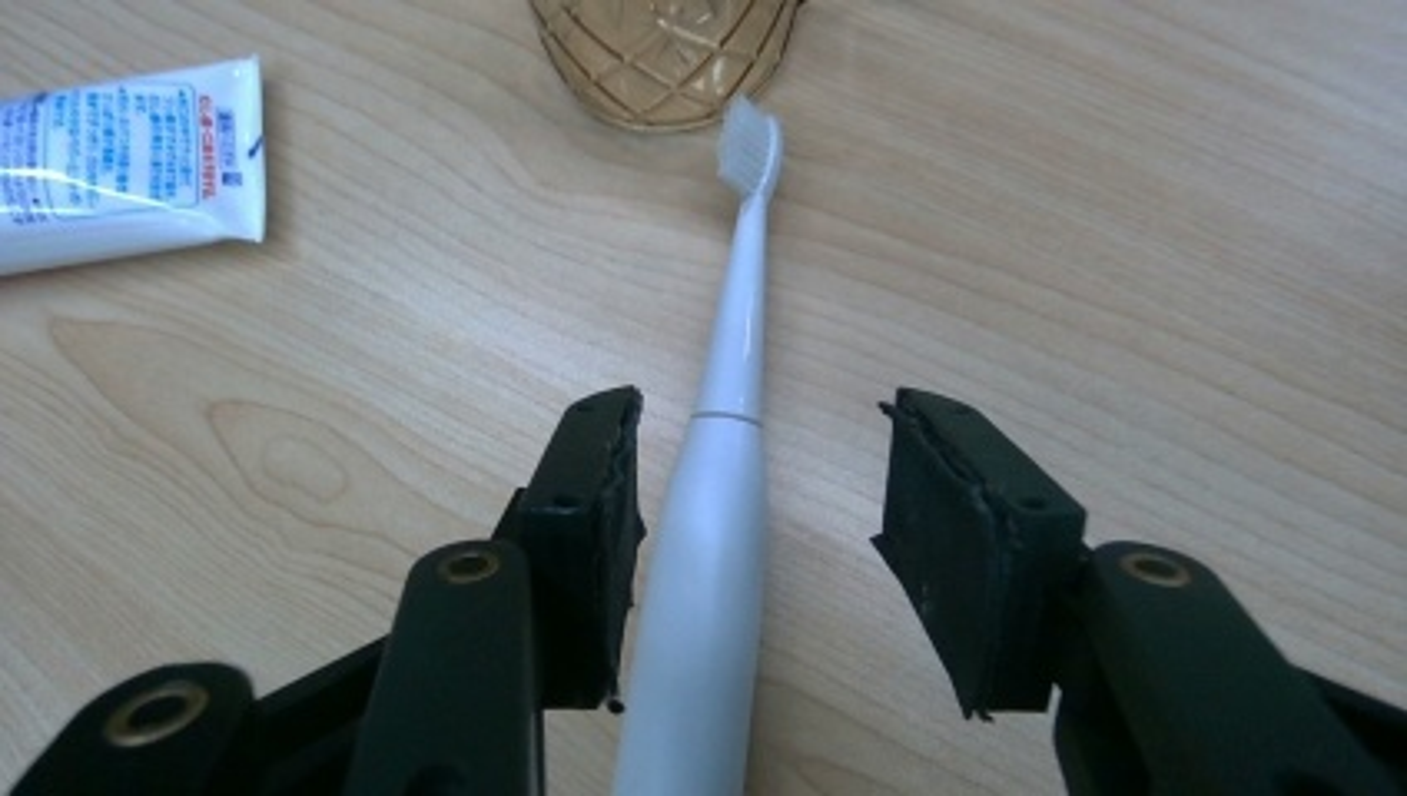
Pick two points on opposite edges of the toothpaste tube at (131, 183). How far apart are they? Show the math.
Real size ≈ 4.7 cm
Endpoints: (118, 82), (140, 253)
Apparent size = sqrt((140 - 118)^2 + (253 - 82)^2) = 172 px
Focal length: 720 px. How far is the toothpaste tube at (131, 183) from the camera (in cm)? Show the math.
Distance = focal length * real size / apparent size = 720 * 4.7 / 172 = 19.7 cm
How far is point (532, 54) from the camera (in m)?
0.208
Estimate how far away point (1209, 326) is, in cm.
16.9
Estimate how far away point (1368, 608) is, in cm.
14.9
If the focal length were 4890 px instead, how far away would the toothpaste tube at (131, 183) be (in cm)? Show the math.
Distance = focal length * real size / apparent size = 4890 * 4.7 / 172 = 133.6 cm
